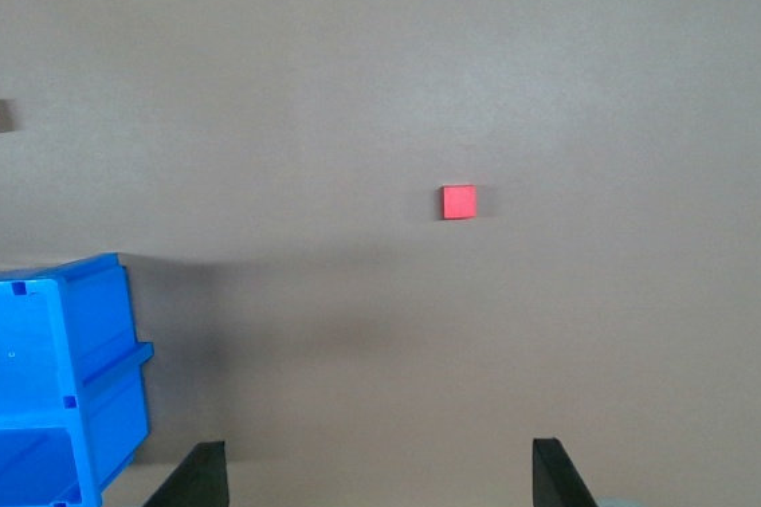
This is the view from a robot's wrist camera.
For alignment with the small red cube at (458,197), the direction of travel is right.
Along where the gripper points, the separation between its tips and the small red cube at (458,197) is 16.9 inches.
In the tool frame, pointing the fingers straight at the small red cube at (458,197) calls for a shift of 2.5 inches to the right and 3.2 inches up.
